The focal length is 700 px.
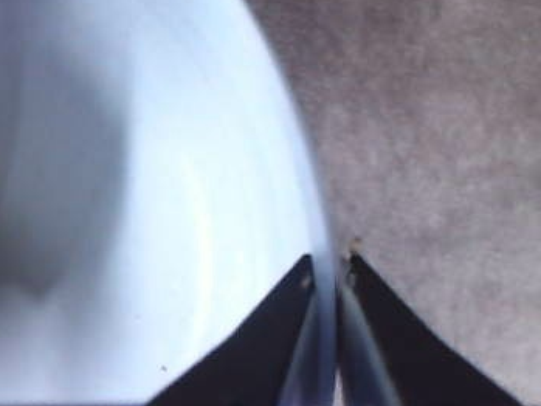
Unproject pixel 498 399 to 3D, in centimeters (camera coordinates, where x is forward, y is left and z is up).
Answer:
(8.2, -2.6, -2.3)

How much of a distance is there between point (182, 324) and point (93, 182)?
4.3 centimetres

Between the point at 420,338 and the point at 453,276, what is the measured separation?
136 mm

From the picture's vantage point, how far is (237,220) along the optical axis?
15.9cm

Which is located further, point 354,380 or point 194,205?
point 194,205

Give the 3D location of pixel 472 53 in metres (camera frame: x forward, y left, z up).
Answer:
(0.212, -0.063, 0.047)

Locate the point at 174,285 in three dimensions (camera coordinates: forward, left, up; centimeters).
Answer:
(17.3, 2.3, -2.0)

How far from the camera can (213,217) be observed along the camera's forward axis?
0.534ft

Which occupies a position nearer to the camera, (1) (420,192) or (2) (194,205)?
(2) (194,205)

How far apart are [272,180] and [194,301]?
3.8 centimetres

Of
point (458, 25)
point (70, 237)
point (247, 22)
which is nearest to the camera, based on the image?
point (247, 22)

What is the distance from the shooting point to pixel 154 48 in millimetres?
160

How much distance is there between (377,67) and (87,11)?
102 mm

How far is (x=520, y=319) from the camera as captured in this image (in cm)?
21.6

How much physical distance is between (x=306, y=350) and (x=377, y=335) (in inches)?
0.46

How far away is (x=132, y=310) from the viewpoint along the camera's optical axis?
180 mm

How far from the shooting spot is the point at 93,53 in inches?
6.73

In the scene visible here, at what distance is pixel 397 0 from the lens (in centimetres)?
22.3

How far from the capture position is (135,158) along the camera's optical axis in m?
0.17

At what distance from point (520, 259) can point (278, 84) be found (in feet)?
0.40

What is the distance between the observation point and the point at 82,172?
0.18 metres

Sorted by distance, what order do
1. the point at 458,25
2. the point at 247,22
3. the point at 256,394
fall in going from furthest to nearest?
1. the point at 458,25
2. the point at 247,22
3. the point at 256,394
